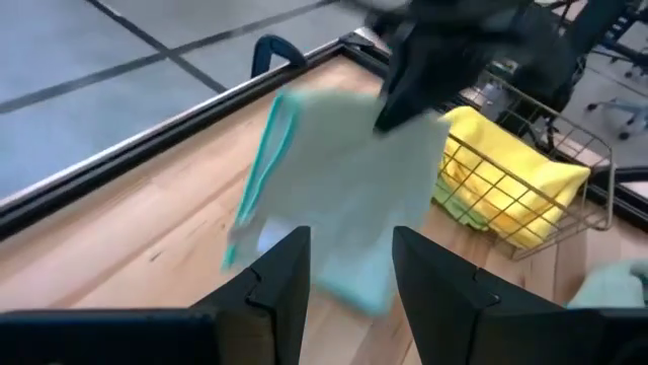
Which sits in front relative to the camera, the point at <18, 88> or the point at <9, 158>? The point at <9, 158>
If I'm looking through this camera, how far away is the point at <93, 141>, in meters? About 1.45m
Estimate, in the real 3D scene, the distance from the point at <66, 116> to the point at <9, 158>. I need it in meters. About 0.30m
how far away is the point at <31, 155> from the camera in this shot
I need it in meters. About 1.33m
